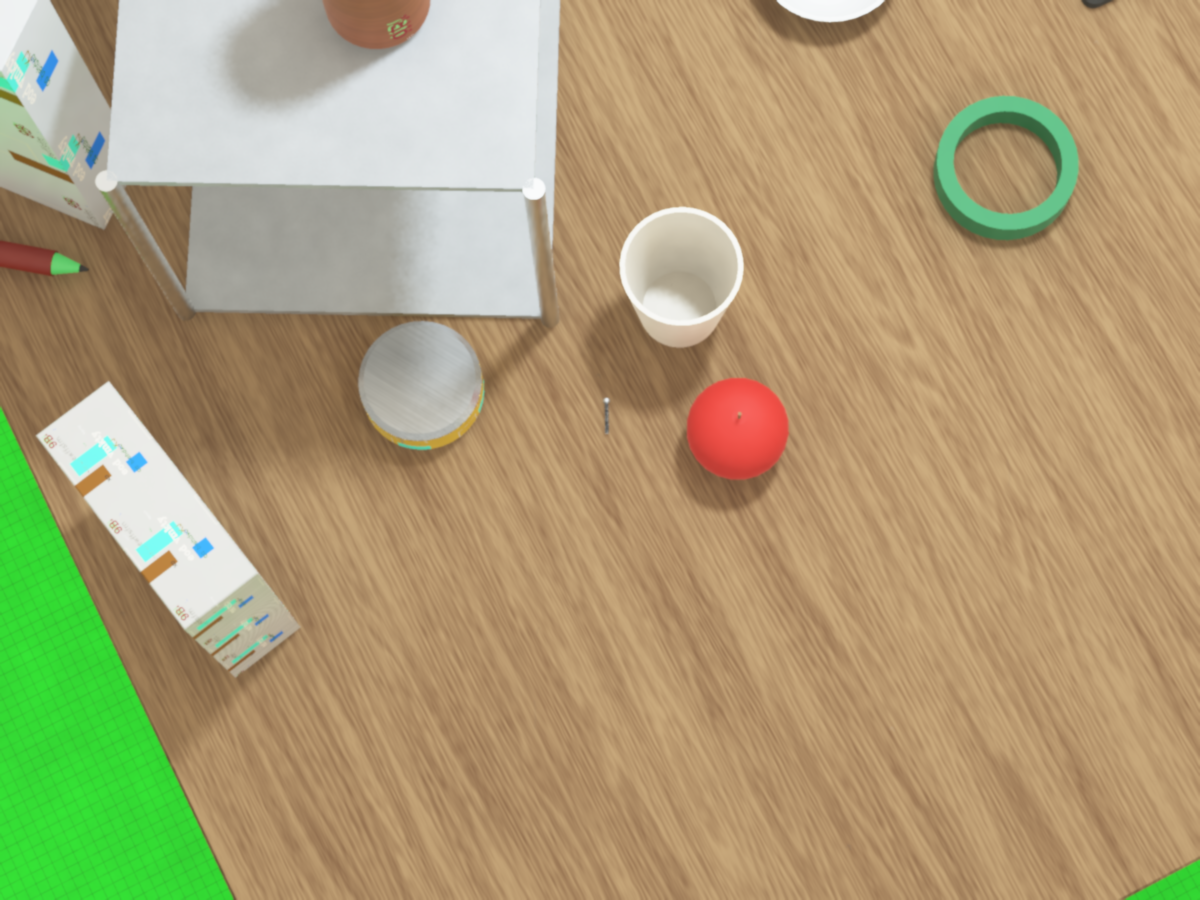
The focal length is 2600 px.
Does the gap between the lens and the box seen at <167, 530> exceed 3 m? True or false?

false

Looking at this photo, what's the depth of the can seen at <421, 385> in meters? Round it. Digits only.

1.8

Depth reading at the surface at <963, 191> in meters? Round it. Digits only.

1.8

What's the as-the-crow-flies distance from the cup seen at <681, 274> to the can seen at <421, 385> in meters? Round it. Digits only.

0.2

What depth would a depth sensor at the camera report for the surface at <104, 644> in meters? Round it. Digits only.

2.4

